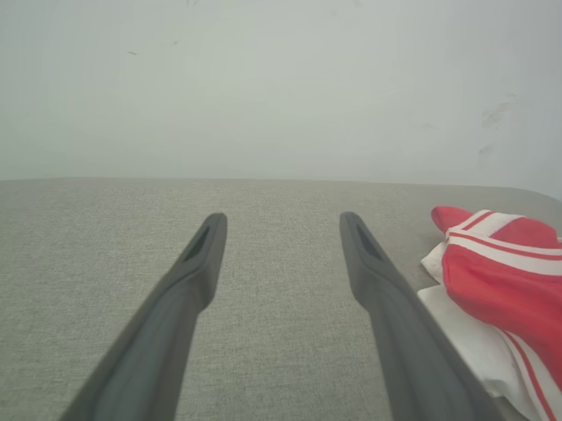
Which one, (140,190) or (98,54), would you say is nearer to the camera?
(140,190)

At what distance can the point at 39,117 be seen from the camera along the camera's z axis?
0.539 m

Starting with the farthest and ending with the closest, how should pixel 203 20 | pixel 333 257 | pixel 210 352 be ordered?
pixel 203 20, pixel 333 257, pixel 210 352

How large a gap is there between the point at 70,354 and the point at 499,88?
908 mm

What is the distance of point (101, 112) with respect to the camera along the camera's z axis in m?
0.552

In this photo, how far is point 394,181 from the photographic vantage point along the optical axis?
744 mm

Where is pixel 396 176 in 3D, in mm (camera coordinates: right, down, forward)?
(303, -90, 739)

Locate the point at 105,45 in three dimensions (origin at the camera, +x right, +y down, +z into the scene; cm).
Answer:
(-31.1, -29.1, 49.7)

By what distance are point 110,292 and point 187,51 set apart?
459 millimetres

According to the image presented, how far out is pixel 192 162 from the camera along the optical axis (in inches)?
24.85

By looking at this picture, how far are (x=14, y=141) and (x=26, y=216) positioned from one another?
0.355 m

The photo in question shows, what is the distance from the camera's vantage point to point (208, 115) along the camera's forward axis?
1.925 feet

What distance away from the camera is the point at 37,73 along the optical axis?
0.502 metres

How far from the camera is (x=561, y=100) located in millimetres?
700

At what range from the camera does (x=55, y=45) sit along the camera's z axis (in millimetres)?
485

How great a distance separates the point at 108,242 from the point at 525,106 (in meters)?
0.956

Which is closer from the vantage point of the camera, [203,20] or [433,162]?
[203,20]

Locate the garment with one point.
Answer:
(529, 280)
